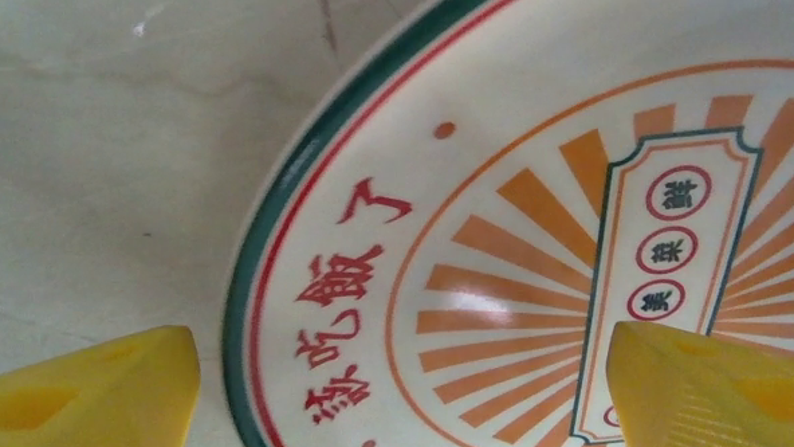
<question>Compute the depth of the plate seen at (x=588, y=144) in camera coordinates. (Unit: meters) A rough figure will do. Leave out the unit.</question>
<answer>0.08</answer>
<question>What translation, sideways and vertical only, points the jaws at the plate in meters? A rough figure will do. Leave out the unit. Count left and up as positive.</question>
<answer>[-0.03, 0.04]</answer>
